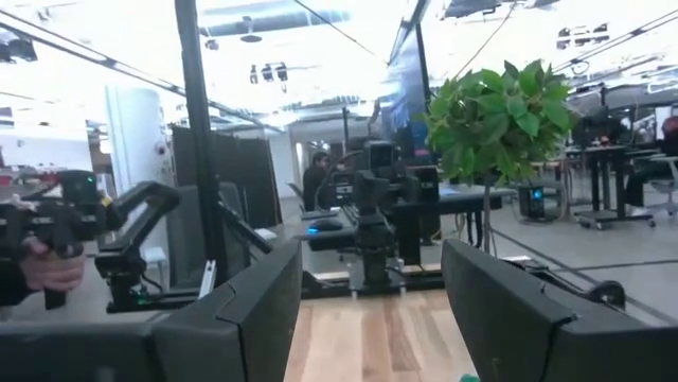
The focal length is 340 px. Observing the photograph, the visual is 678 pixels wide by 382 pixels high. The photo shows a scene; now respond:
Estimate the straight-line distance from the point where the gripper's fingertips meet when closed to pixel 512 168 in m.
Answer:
0.432

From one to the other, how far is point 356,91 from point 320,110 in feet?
1.805

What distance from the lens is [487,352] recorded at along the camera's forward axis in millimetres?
79

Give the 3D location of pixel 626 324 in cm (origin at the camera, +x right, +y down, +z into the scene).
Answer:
(4.9, 2.2, 5.8)

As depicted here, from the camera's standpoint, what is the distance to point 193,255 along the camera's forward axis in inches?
83.36

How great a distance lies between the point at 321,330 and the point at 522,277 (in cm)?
60.4

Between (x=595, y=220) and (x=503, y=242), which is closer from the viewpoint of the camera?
(x=503, y=242)

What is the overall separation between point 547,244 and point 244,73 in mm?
4203

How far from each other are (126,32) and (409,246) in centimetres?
390.2

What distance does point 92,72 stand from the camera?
4.058 m

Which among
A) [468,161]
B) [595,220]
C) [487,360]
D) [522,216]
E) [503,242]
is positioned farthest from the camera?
[522,216]

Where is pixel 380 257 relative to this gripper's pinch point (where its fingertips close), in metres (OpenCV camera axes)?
(0.081, 0.124, 0.664)

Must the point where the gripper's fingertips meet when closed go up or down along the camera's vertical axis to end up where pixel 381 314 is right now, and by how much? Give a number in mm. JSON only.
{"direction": "down", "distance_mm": 217}

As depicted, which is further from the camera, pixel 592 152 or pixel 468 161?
pixel 592 152

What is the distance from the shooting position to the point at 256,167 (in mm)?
4434

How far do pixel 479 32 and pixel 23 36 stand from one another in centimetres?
468.1

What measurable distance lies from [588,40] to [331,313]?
492.2 cm

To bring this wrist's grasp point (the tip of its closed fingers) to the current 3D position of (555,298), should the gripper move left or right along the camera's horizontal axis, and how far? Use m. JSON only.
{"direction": "right", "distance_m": 0.031}

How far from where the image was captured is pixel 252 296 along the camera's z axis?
68mm

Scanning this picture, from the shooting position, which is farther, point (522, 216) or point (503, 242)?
point (522, 216)

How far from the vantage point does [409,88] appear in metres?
1.195

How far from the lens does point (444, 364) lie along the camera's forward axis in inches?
19.23

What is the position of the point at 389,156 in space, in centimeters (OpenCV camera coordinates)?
(8.8, -6.6, 61.3)

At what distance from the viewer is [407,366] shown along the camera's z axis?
0.494 meters

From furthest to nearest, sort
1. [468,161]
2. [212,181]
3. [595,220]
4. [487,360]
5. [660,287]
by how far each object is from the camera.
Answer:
[595,220] → [660,287] → [212,181] → [468,161] → [487,360]

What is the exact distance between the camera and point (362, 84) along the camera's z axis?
182.05 inches

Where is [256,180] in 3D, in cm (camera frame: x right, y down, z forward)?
(-105.9, -16.1, 439.2)
